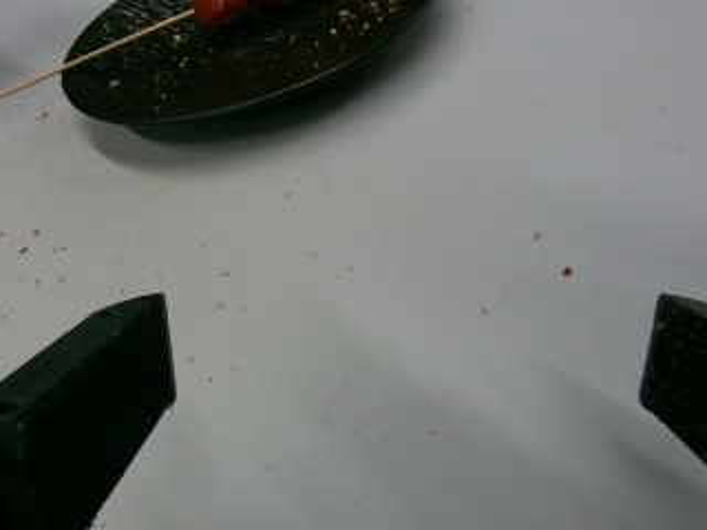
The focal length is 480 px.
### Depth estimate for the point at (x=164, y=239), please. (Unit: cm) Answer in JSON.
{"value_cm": 19}

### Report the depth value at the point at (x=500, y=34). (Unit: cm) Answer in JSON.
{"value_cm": 22}

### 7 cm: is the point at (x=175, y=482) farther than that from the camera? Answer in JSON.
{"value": true}

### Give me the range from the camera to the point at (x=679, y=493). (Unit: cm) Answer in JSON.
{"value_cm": 10}

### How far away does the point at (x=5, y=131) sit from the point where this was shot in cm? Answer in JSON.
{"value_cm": 28}

